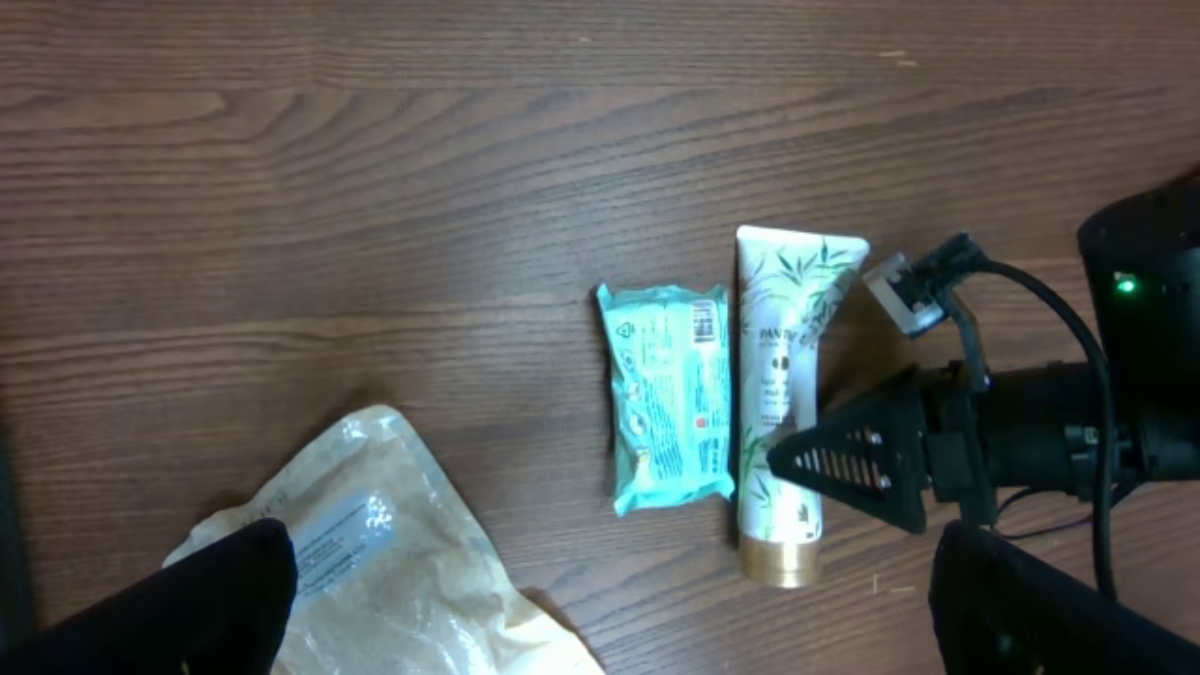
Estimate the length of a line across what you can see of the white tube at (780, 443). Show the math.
True size: about 21.0 cm
Edge pixels: (765, 584), (803, 233)
Size in pixels = sqrt((803 - 765)^2 + (584 - 233)^2) = 353 px
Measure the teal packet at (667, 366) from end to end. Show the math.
True size: about 12.7 cm
Edge pixels: (661, 286), (679, 505)
Size in pixels = sqrt((679 - 661)^2 + (505 - 286)^2) = 220 px
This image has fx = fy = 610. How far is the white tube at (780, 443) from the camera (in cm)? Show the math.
Distance from the camera = focal length * true size / size in pixels = 610 * 21.0 / 353 = 36.3 cm
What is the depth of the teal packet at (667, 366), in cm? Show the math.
Distance from the camera = focal length * true size / size in pixels = 610 * 12.7 / 220 = 35.2 cm
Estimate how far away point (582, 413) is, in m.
0.365
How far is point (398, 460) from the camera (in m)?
0.330
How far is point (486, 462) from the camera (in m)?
0.354
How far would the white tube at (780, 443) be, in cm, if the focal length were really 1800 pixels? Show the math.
Distance from the camera = focal length * true size / size in pixels = 1800 * 21.0 / 353 = 107.1 cm
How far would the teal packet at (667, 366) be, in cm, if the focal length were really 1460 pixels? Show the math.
Distance from the camera = focal length * true size / size in pixels = 1460 * 12.7 / 220 = 84.3 cm
